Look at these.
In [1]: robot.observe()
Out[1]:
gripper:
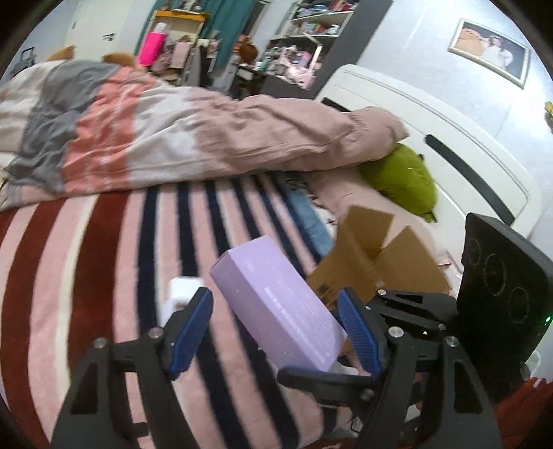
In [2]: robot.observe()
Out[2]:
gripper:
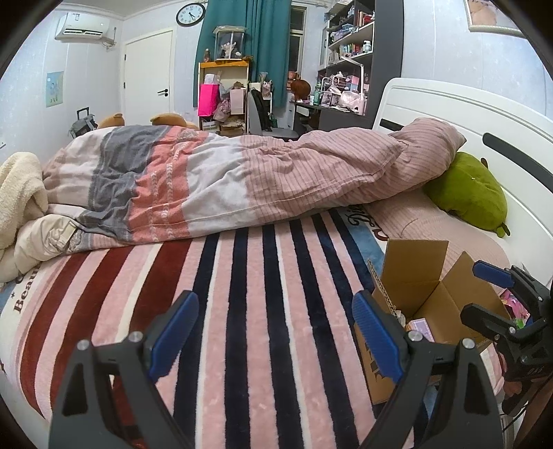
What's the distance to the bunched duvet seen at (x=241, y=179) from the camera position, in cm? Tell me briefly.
Roughly 49.9 cm from the viewpoint.
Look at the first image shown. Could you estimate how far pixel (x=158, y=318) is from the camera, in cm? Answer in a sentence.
The depth is 23.2 cm.
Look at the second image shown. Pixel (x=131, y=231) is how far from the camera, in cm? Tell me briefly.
Roughly 43.6 cm.
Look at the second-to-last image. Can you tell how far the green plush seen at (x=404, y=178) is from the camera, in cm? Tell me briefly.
About 62.2 cm.
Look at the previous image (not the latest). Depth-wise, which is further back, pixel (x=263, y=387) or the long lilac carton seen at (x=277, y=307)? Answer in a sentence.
That would be pixel (x=263, y=387).
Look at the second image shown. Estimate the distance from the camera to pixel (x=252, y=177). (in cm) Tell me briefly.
Approximately 49.6 cm.
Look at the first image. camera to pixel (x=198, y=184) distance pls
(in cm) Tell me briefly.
Around 47.2 cm.
